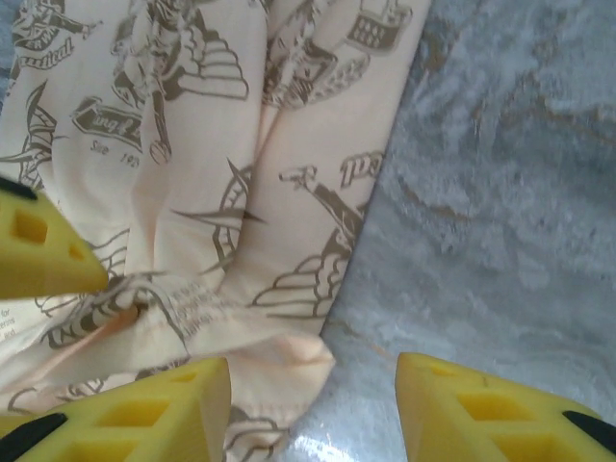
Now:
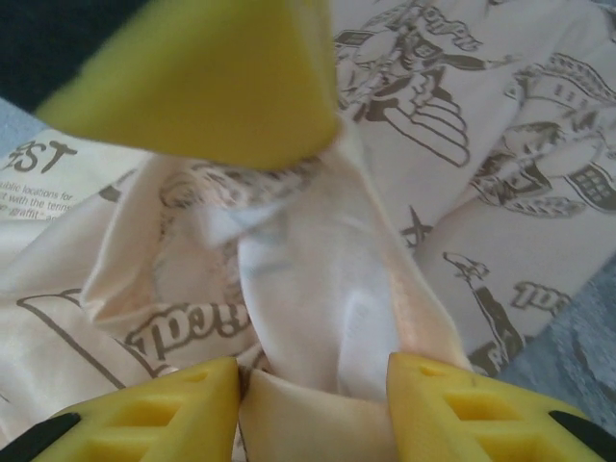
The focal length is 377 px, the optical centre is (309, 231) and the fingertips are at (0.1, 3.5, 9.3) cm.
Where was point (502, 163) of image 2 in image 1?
[283, 67]
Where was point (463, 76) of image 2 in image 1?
[217, 7]
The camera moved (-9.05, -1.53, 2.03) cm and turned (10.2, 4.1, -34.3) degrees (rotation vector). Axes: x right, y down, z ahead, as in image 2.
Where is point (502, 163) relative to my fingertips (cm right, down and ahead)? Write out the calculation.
Match in image 1: (283, 67)
Lens distortion: small
With the camera's turn undone = (283, 67) rotated by (-10.2, -4.1, 34.3) degrees = (332, 144)
Parallax in x = 332 - 502 = -170 px
Pixels from centre = 332 - 309 = 23 px
Depth = (focal length × move right - pixels from centre × move ahead) / parallax = (377 × (-9.05) - 23 × 2.03) / (-170) = (-3411.85 - 46.69) / (-170) = -3458.54 / (-170) = 20.3 cm
Right of the camera ≈ 10.5 cm
Down from the camera ≈ -3.7 cm
From the fingertips = (right, down, depth) - fingertips = (10.5, -3.7, 20.3) - (0.1, 3.5, 9.3) = (10.4, -7.2, 11.0) cm
Would closing now pinch that exact spot? no
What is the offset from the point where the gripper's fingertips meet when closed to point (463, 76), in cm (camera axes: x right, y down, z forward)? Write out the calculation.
Match in image 1: (217, 7)
Lens distortion: small
With the camera's turn undone = (217, 7) rotated by (-10.2, -4.1, 34.3) degrees = (312, 67)
Parallax in x = 312 - 463 = -151 px
Pixels from centre = 312 - 309 = 3 px
Depth = (focal length × move right - pixels from centre × move ahead) / parallax = (377 × (-9.05) - 3 × 2.03) / (-151) = (-3411.85 - 6.09) / (-151) = -3417.94 / (-151) = 22.6 cm
Right of the camera = (x - centre x) × depth / focal length = (463 - 309) × 22.6 / 377 = 9.2 cm
Down from the camera = (y - centre y) × depth / focal length = (76 - 231) × 22.6 / 377 = -9.3 cm
From the fingertips = (right, down, depth) - fingertips = (9.2, -9.3, 22.6) - (0.1, 3.5, 9.3) = (9.1, -12.8, 13.3) cm
Would closing now pinch that exact spot? no
